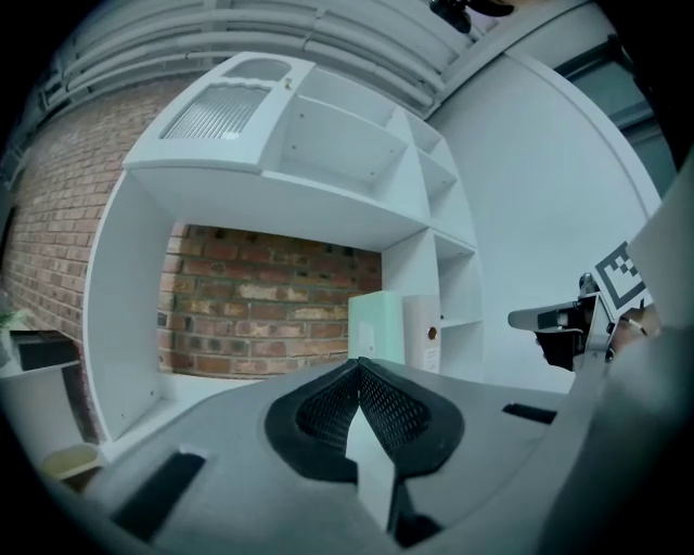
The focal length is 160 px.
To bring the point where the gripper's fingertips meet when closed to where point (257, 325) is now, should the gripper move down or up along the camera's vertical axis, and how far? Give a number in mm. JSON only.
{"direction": "down", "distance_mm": 93}

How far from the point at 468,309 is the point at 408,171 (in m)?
0.519

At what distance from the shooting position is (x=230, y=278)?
17.27 inches

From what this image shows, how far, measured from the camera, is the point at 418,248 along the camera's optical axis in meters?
0.430

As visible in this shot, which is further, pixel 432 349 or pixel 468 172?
pixel 468 172

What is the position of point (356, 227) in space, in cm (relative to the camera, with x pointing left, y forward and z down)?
(-1.3, 41.7, -13.4)

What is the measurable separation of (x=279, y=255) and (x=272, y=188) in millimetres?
281

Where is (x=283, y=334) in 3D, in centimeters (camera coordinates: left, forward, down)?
(21.3, 48.0, 17.8)

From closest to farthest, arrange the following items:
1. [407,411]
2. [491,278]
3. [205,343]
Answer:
[407,411] → [205,343] → [491,278]

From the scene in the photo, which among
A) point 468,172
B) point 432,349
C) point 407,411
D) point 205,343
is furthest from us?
point 468,172

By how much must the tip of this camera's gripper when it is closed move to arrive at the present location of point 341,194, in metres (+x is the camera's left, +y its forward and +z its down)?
(0.027, 0.182, -0.213)

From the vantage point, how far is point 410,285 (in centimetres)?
44.6

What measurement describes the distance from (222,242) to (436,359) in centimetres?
66.6

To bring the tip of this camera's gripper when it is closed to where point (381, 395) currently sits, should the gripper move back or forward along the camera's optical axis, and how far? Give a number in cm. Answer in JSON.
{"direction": "back", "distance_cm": 3.1}

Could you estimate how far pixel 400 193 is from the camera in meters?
0.491

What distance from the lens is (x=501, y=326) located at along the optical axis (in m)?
0.630

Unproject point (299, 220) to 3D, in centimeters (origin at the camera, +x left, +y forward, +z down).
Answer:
(12.7, 38.4, -14.3)

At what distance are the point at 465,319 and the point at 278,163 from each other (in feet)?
2.468

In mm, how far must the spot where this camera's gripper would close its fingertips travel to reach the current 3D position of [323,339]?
459

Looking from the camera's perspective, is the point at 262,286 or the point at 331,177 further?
the point at 331,177

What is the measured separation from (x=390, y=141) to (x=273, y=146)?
0.374m

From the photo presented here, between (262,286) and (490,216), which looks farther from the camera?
(490,216)

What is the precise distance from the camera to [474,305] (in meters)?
0.497

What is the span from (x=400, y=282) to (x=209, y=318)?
589 millimetres

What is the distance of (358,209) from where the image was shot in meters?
0.341

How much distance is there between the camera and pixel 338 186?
58.0cm

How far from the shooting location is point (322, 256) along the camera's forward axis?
0.576 metres
